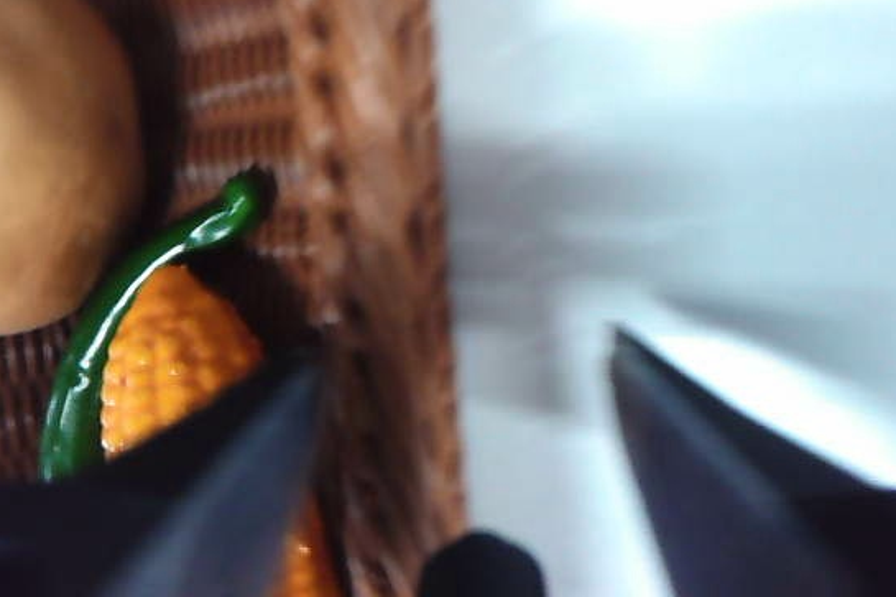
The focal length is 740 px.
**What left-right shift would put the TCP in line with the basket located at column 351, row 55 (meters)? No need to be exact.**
Should be 0.02 m to the left.

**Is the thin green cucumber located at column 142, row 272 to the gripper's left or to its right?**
Left, as far as I can tell.

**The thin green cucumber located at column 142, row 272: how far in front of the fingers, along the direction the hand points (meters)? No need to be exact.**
It's 0.06 m.

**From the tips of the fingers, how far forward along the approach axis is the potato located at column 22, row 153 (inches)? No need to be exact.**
2 in forward.

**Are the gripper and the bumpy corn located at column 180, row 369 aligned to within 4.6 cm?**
No

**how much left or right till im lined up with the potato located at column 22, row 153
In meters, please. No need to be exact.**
About 0.10 m to the left, I think.

